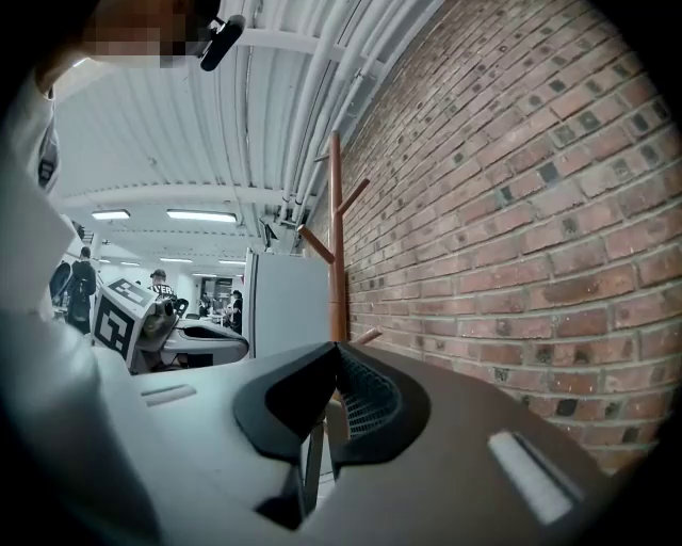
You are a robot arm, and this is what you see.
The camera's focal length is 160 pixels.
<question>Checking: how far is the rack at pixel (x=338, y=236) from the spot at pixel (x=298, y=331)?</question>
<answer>Close to 0.645 meters.</answer>
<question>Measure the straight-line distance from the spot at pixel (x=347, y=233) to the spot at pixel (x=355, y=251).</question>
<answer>My estimate is 0.179 meters.</answer>
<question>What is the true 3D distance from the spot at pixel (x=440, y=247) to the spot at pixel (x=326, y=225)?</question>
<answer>Just about 1.263 meters.</answer>
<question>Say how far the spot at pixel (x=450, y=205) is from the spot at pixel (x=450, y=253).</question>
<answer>I get 0.139 meters.</answer>
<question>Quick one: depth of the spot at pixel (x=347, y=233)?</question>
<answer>The spot at pixel (x=347, y=233) sits about 1.060 meters away.</answer>
